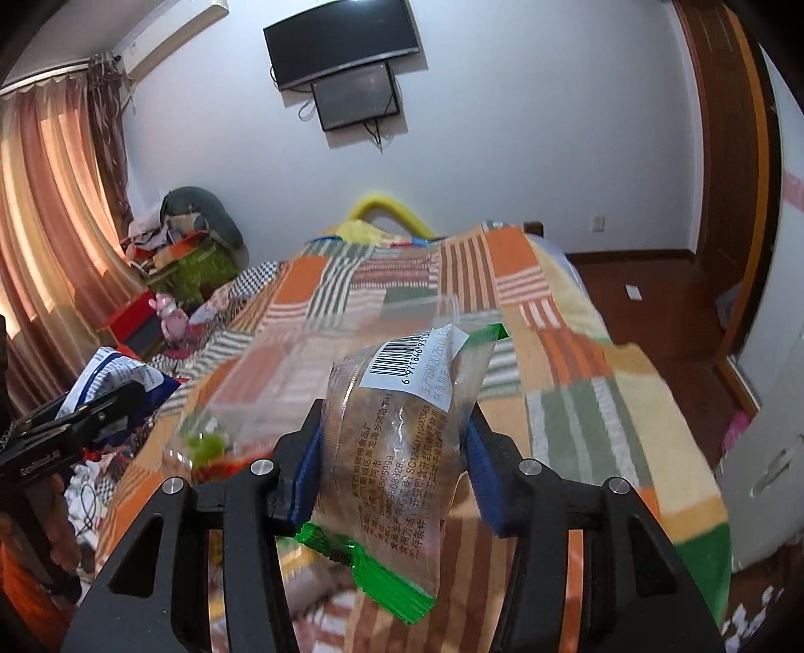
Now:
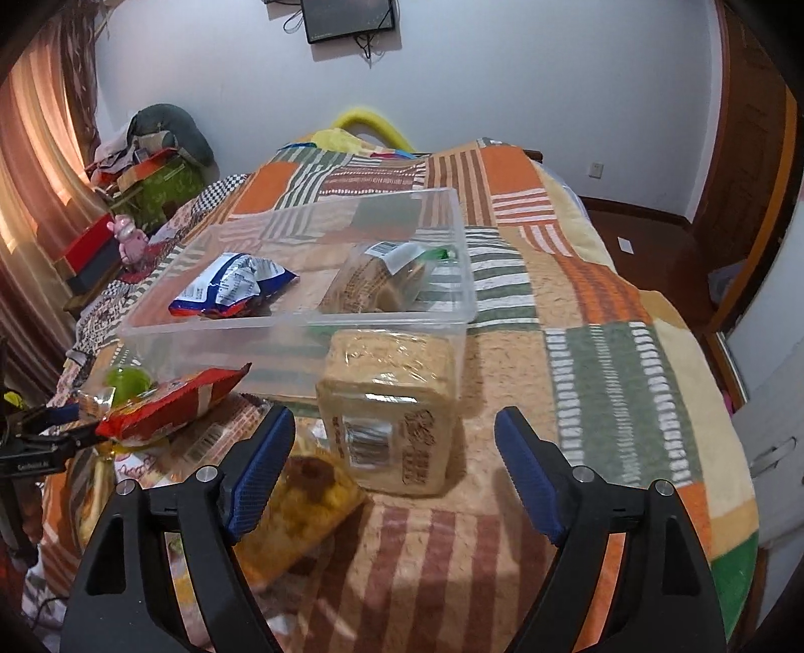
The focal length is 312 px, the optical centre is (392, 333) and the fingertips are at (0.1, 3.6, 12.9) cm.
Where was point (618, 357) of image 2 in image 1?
[580, 407]
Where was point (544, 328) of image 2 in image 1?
[525, 392]
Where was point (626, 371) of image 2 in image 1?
[586, 417]
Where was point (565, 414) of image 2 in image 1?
[537, 452]
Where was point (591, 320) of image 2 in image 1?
[561, 381]
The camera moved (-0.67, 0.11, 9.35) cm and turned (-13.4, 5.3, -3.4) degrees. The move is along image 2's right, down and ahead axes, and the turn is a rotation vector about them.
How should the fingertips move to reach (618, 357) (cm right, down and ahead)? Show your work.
Match in image 1: (580, 407)
Lens distortion: too large to triangulate
Estimated depth ≈ 16.6 cm
Right of the camera ≈ 14.9 cm
Down from the camera ≈ 1.6 cm
Offset = (right, down, depth) - fingertips = (14.9, 1.6, 16.6) - (0.1, 3.6, 12.9) = (14.8, -2.0, 3.7) cm
Is that point where the fingertips would close? no
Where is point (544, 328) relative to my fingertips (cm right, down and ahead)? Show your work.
Match in image 1: (525, 392)
Lens distortion: small
Corrected for the turn = (525, 392) rotated by (13.4, -5.3, 3.4) degrees = (489, 324)
Parallax in x = 489 - 544 = -55 px
Pixels from centre = 489 - 392 = 97 px
Depth = (focal length * move right - pixels from centre * move ahead) / parallax = (312 * (-0.67) - 97 * 9.35) / (-55) = (-209.04 - 906.95) / (-55) = -1115.99 / (-55) = 20.3 cm
Right of the camera ≈ 10.8 cm
Down from the camera ≈ -0.4 cm
Offset = (right, down, depth) - fingertips = (10.8, -0.4, 20.3) - (0.1, 3.6, 12.9) = (10.7, -4.0, 7.4) cm
Is that point where the fingertips would close? no
